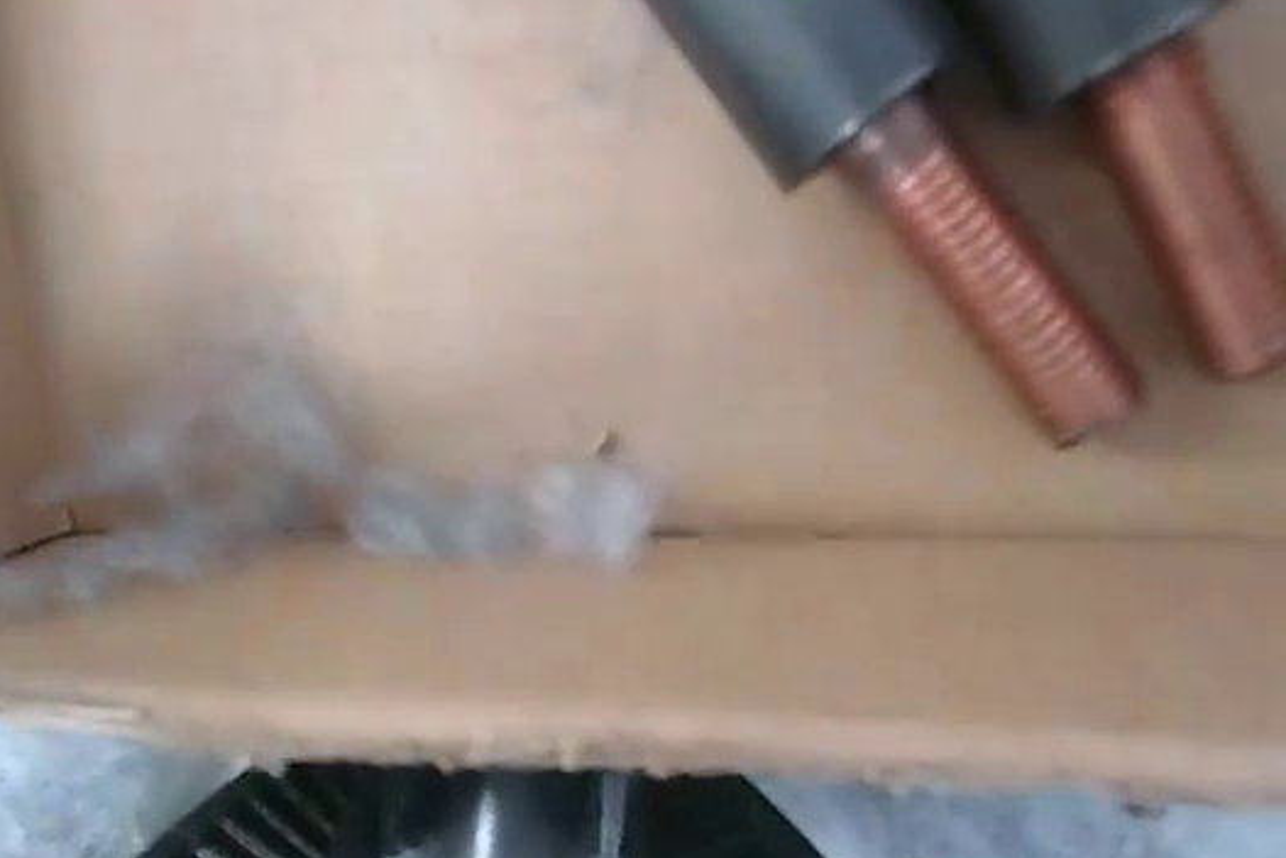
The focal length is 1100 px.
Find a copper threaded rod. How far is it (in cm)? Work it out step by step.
Pixel: (1045, 341)
Edges: (874, 123), (1109, 424)
Span in the image = sqrt((1109 - 874)^2 + (424 - 123)^2) = 382 px
Real span: about 3.6 cm
Distance from the camera = focal length * real span / span in the image = 1100 * 3.6 / 382 = 10.4 cm
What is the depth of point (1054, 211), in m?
0.110
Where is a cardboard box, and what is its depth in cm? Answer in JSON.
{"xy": [6, 160], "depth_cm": 13.2}
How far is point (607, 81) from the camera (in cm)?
11.5
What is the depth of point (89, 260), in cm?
13.5
